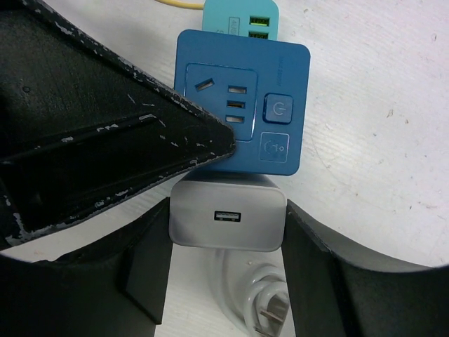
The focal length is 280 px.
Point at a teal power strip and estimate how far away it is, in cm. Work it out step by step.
Pixel: (243, 17)
Edges: (203, 14), (278, 20)
Size in pixels = √((278 - 203)² + (20 - 14)²) = 75 px
True size ≈ 4.7 cm
Distance from the camera = focal length · true size / size in pixels = 280 · 4.7 / 75 = 17.5 cm
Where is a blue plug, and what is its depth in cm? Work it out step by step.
Pixel: (250, 82)
Edges: (232, 171), (245, 38)
Size in pixels = √((245 - 232)² + (171 - 38)²) = 134 px
True size ≈ 5.6 cm
Distance from the camera = focal length · true size / size in pixels = 280 · 5.6 / 134 = 11.7 cm
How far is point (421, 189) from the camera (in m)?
0.220
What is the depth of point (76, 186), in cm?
8.8
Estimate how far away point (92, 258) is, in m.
0.071
